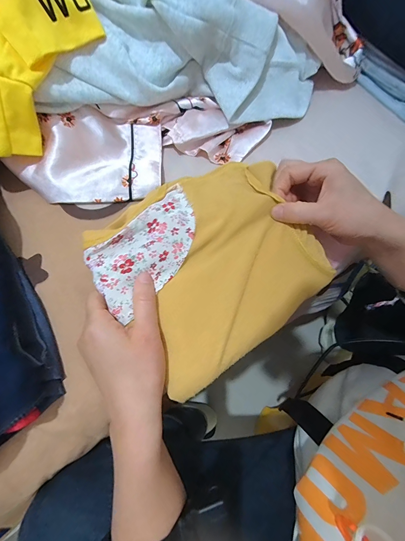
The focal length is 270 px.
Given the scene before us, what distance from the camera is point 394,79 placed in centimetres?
37.3

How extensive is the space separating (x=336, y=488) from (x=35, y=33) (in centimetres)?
49.7

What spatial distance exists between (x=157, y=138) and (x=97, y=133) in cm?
7.3

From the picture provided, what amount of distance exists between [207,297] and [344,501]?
0.202 meters

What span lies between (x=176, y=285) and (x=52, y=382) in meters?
0.152

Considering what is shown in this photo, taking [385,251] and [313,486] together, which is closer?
[313,486]

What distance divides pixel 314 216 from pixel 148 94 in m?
0.235

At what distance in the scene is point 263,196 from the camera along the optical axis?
279 mm

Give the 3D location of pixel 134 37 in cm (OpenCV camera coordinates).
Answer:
(-7.9, -26.9, 31.0)

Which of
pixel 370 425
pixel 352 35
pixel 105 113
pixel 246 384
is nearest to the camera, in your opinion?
pixel 370 425

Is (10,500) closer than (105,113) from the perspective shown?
Yes

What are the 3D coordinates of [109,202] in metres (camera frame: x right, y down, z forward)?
(-0.114, -0.082, 0.328)

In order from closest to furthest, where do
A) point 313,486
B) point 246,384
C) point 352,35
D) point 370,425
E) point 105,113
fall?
1. point 313,486
2. point 370,425
3. point 105,113
4. point 352,35
5. point 246,384

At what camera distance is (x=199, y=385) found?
0.260 meters

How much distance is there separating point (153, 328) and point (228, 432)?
57.9 centimetres

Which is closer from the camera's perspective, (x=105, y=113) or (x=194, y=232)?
(x=194, y=232)

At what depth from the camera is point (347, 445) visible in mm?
265

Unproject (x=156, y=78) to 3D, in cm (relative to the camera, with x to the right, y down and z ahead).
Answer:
(-5.4, -22.4, 31.4)

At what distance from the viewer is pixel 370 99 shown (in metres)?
0.395

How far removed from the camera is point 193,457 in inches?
14.30

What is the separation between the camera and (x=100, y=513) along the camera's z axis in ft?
0.863

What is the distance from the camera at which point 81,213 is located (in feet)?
1.081

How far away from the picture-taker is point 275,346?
0.760m
